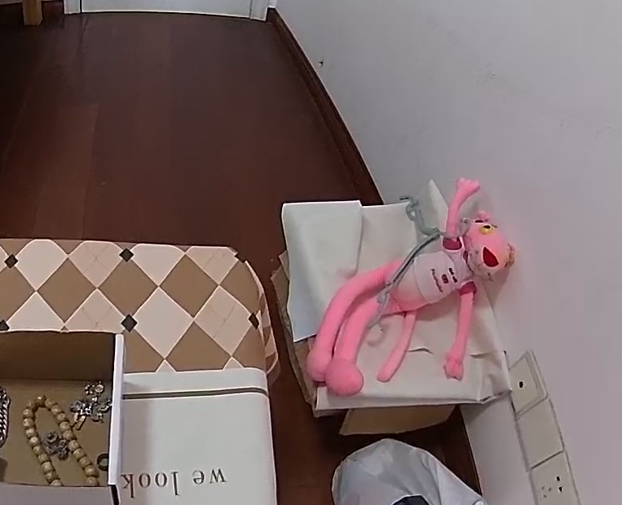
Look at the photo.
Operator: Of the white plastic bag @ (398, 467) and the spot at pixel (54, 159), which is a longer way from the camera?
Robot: The spot at pixel (54, 159).
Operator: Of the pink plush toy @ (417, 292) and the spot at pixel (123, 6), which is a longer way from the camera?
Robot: The spot at pixel (123, 6).
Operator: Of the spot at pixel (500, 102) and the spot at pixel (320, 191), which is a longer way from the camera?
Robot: The spot at pixel (320, 191).
